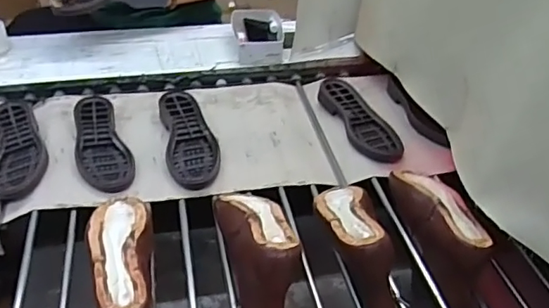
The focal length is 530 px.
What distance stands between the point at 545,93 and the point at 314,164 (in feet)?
1.373

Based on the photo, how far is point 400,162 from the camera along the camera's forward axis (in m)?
1.001

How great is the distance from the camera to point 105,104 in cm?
107.1

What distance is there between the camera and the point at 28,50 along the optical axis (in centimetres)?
123.0

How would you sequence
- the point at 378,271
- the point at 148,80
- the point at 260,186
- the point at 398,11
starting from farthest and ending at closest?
1. the point at 148,80
2. the point at 398,11
3. the point at 260,186
4. the point at 378,271

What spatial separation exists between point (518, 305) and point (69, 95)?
3.094 ft

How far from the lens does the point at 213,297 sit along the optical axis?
0.937 meters

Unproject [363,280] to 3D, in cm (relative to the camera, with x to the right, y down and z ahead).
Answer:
(11.6, 16.5, 69.9)

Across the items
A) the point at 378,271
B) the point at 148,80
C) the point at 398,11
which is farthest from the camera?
the point at 148,80

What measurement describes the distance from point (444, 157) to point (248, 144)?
36.0 cm

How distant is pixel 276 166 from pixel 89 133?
0.358 meters

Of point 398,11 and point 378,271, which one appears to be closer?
point 378,271

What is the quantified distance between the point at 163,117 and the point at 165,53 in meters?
0.258

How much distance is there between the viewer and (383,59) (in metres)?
1.134

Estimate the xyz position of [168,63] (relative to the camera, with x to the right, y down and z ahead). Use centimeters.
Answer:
(-24.1, -20.6, 121.9)

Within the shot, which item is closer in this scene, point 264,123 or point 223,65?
point 264,123

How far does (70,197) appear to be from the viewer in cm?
88.4

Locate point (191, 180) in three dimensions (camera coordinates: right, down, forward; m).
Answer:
(-0.142, 0.045, 0.908)

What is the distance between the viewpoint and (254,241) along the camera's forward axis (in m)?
0.666

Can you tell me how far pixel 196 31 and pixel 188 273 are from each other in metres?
0.746

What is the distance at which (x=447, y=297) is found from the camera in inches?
29.99

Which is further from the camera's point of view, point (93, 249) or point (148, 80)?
point (148, 80)

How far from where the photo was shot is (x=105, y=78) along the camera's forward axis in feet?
3.869
